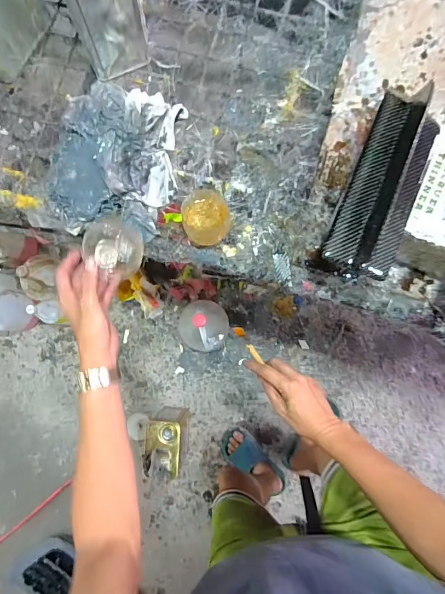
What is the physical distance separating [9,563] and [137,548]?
126.5 centimetres

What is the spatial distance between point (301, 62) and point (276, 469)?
114.3 cm

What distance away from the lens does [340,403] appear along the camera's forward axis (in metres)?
1.317

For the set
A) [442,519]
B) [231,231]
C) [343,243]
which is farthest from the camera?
[231,231]

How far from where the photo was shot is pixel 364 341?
133.9cm

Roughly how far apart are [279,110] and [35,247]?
3.397 feet

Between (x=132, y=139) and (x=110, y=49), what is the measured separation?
0.518 ft

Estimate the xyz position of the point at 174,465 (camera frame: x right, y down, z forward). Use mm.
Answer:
(-141, 490, 1082)

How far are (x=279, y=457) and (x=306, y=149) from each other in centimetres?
98.7

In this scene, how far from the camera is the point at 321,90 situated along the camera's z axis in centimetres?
71.2

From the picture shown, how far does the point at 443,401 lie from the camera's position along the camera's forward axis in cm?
129.3

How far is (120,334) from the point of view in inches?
54.44

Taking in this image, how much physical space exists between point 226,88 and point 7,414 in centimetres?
130.7

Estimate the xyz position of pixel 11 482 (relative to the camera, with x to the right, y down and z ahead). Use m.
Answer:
(-0.771, 0.678, 1.315)

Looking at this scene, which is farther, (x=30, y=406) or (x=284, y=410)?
(x=30, y=406)

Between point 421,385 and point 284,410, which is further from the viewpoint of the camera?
point 421,385

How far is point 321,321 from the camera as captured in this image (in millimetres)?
1333

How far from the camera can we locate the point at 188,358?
1355 mm

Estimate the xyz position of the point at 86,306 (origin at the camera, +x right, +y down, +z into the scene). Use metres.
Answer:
(-0.173, 0.013, 0.474)

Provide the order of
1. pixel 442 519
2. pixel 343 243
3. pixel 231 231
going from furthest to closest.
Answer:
pixel 231 231
pixel 343 243
pixel 442 519

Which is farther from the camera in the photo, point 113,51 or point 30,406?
point 30,406

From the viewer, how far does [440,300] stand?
0.645m

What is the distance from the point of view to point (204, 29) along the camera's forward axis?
0.729 metres
